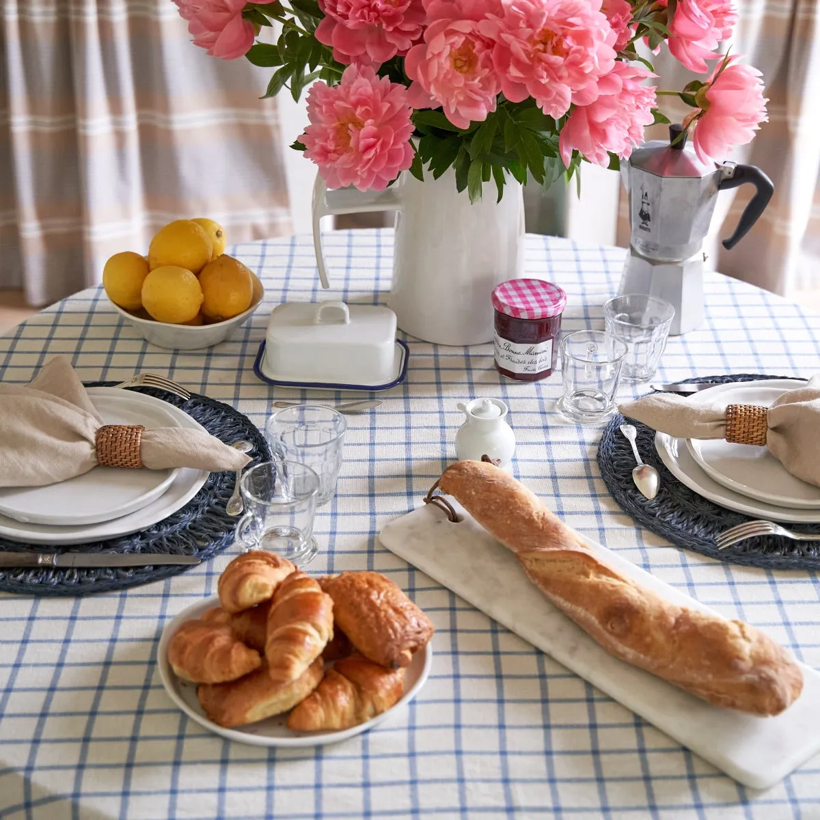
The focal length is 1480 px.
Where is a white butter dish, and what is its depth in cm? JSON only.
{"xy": [331, 347], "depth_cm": 180.5}
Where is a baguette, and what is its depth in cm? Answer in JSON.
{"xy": [628, 603], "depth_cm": 139.4}
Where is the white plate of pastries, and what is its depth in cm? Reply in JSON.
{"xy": [294, 654], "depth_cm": 130.1}
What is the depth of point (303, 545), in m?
1.545
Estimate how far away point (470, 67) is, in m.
1.523
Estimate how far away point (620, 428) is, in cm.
173.7
